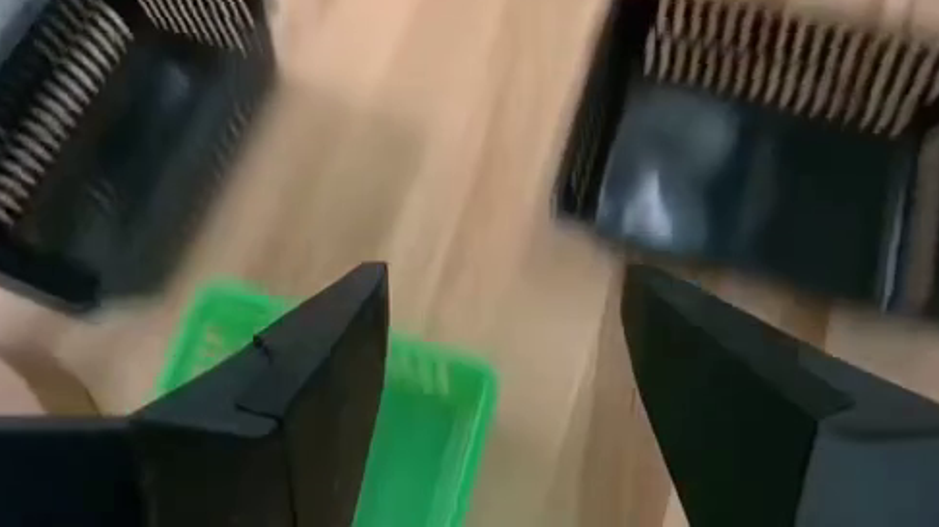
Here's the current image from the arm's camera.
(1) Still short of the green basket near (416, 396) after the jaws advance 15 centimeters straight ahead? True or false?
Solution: False.
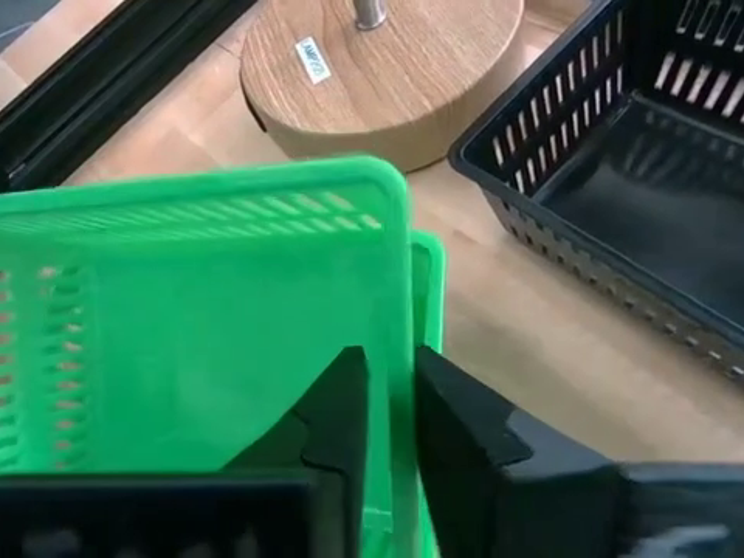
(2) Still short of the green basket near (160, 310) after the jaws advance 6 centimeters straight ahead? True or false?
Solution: False.
